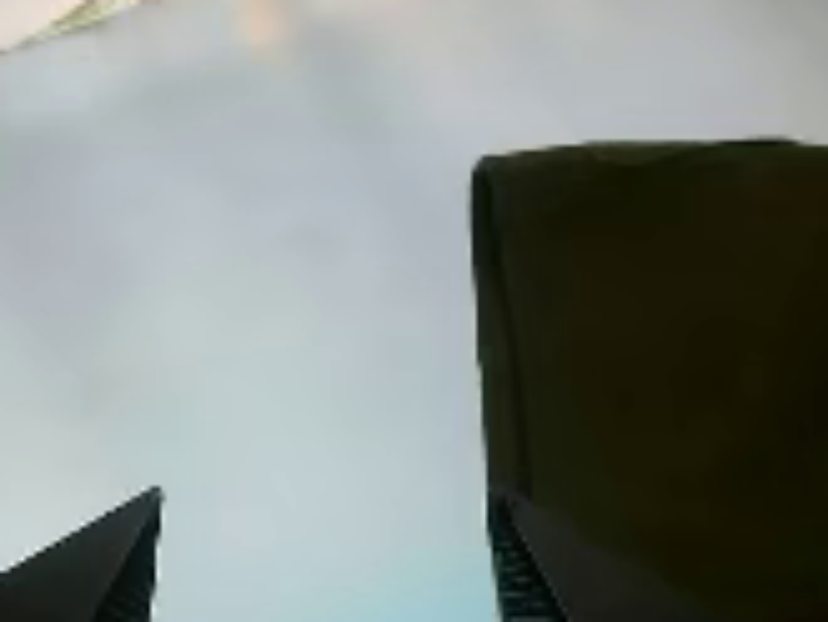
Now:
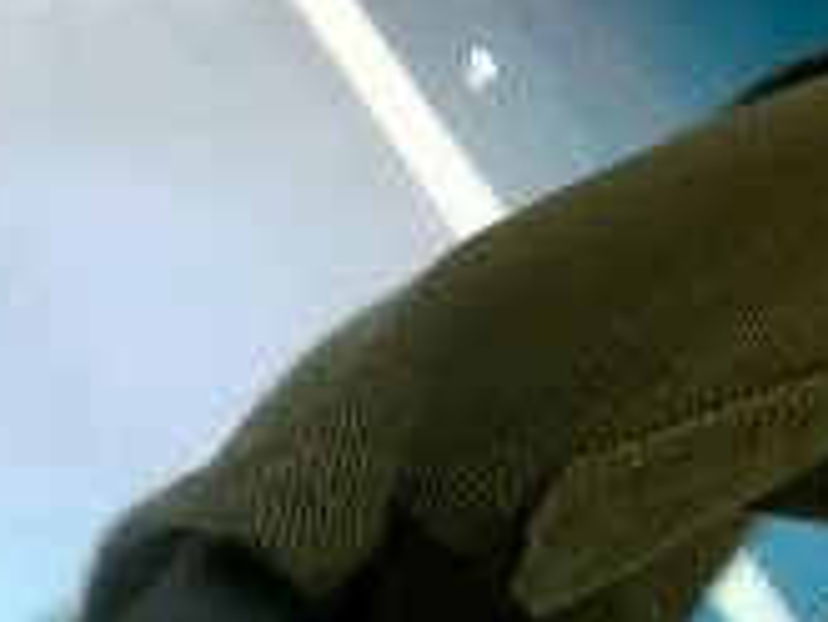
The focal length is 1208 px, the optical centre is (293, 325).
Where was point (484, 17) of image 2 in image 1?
out of view
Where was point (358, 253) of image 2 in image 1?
out of view
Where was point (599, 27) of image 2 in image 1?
out of view
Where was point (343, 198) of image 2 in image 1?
out of view
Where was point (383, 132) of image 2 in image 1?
out of view
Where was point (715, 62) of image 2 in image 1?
out of view
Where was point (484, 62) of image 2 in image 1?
out of view
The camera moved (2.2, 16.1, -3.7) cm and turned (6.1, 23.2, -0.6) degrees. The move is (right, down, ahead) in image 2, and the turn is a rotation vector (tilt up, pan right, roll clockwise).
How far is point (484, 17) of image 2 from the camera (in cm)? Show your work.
Same point in image 1: out of view, so can't triangulate
Depth ≈ 72.8 cm
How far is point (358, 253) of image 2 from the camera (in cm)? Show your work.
Same point in image 1: out of view, so can't triangulate
Depth ≈ 61.2 cm
